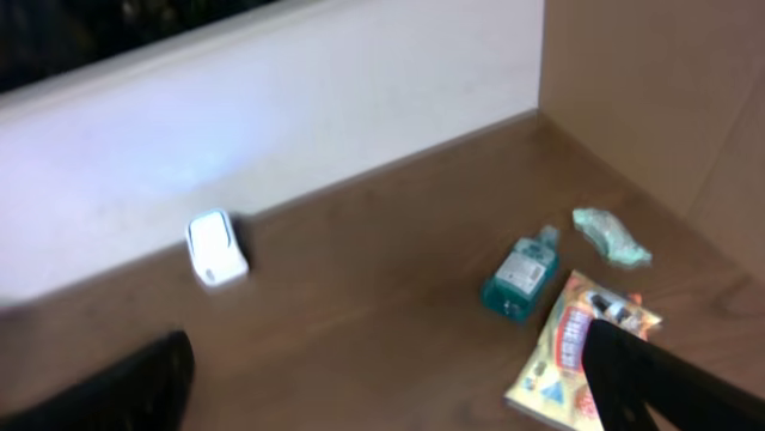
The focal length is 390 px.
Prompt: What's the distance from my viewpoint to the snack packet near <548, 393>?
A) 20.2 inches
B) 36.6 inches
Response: A

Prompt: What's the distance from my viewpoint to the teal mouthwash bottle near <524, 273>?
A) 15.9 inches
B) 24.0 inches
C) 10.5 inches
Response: B

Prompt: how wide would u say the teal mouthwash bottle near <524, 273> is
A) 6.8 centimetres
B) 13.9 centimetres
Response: A

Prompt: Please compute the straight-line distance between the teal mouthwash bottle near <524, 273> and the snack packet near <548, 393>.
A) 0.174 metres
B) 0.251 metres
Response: A

